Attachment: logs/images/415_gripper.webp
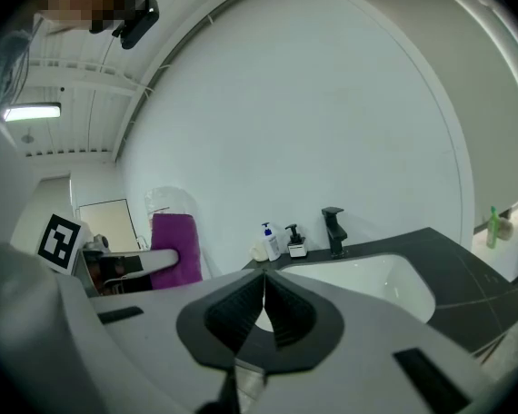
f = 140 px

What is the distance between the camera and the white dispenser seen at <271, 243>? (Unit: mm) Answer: The white dispenser seen at <271, 243> sits about 615 millimeters away.
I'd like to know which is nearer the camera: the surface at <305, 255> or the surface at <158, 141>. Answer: The surface at <305, 255>, by the look of it.
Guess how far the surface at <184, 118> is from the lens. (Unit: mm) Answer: About 850 millimeters.
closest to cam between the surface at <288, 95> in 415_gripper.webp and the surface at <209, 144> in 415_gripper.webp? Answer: The closer one is the surface at <288, 95> in 415_gripper.webp.
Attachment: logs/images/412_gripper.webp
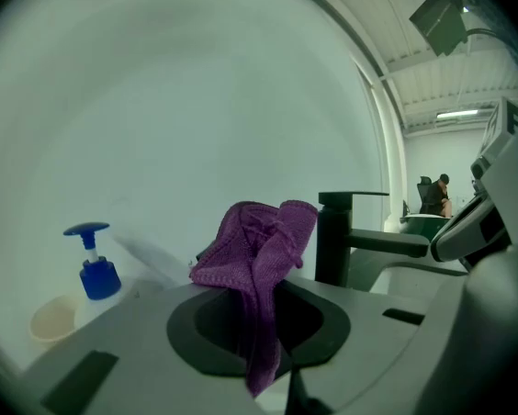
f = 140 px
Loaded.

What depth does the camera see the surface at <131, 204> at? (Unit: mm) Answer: Roughly 109 millimeters.
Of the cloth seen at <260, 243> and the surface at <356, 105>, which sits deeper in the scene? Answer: The surface at <356, 105> is more distant.
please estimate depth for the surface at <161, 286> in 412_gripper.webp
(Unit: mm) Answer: About 127 millimeters.
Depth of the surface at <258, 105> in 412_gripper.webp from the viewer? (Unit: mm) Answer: Roughly 186 millimeters from the viewpoint.
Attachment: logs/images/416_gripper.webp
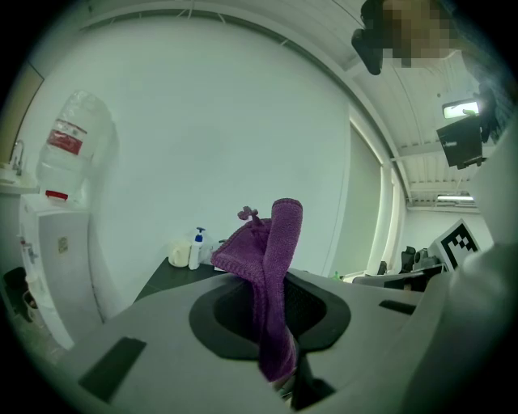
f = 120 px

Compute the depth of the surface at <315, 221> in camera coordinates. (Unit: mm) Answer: Looks like 798 millimeters.
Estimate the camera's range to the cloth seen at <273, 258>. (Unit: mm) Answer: Around 88 millimeters.
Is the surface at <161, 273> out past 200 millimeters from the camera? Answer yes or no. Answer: yes
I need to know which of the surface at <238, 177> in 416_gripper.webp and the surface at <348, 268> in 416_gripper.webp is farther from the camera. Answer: The surface at <348, 268> in 416_gripper.webp, by depth.
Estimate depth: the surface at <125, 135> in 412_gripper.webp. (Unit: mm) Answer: About 98 millimeters.
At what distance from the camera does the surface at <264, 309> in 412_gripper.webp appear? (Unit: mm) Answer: Somewhere near 82 millimeters.
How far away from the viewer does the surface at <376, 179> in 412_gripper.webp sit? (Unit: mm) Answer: It's about 527 millimeters away.
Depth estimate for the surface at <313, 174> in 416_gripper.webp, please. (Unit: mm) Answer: I'd estimate 775 millimeters.
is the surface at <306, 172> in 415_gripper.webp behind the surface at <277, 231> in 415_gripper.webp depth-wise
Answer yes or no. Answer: no
